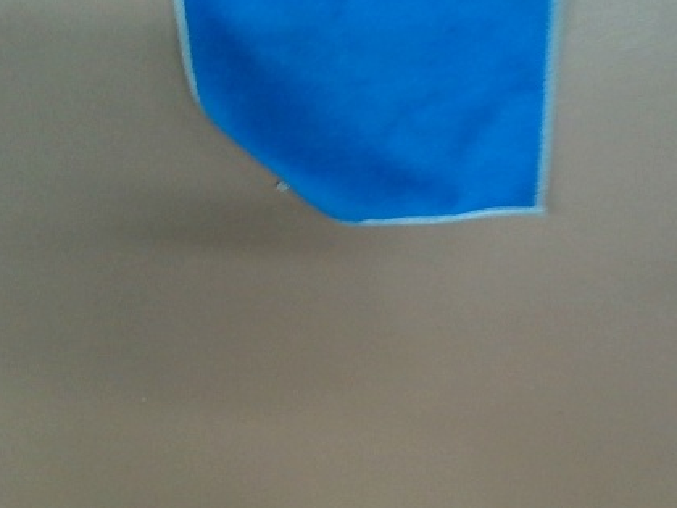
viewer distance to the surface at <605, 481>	20.3 in
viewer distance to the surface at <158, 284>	19.0 in
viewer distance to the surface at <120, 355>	20.1 in
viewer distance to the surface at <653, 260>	17.1 in
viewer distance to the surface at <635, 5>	14.8 in
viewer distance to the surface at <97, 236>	18.6 in
